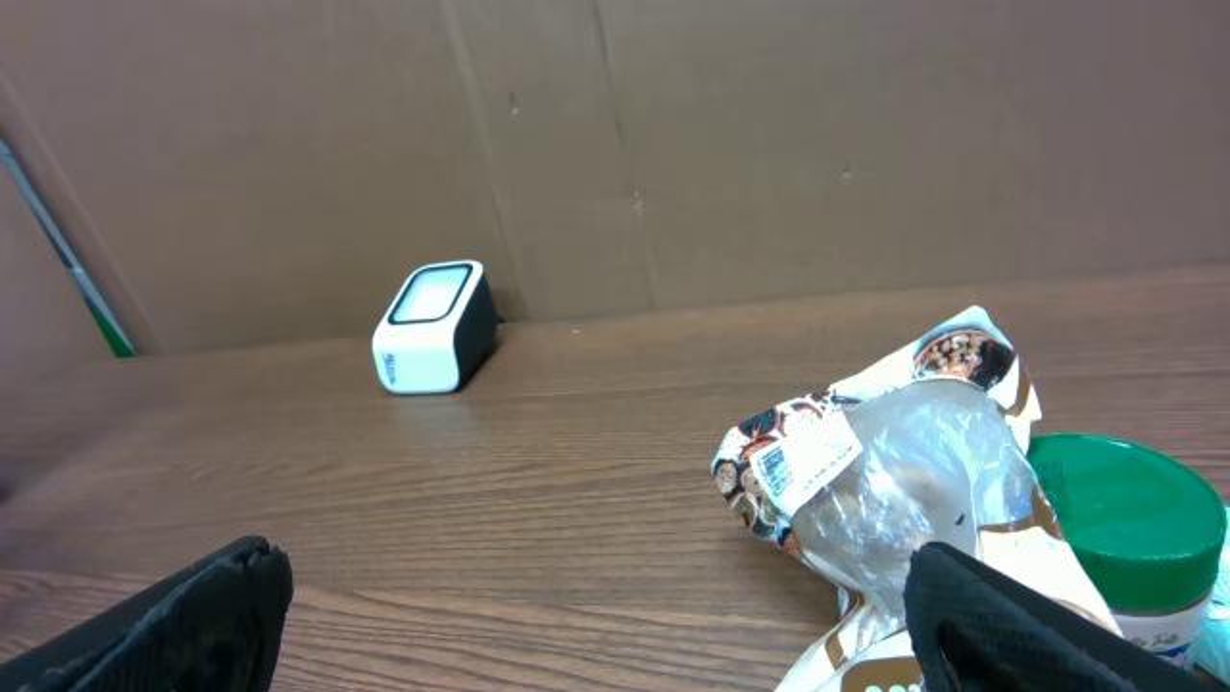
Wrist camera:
If the column index for the printed snack packet at <877, 468> were accidentally copied from the green lid at <1138, 508>, would it be too large or too small, with columns numbered left to right?
Options: too large | too small
Answer: too large
If the robot turned its wrist camera as little as possible so that the printed snack packet at <877, 468> just slipped out of view, would it turn right or left?
Options: right | left
Answer: left
Suppose the green lid at <1138, 508> stays put and the white barcode label at <800, 462> gets nudged toward it. Seen from the camera, does the white barcode label at <800, 462> slide left or right?
Options: left | right
Answer: right
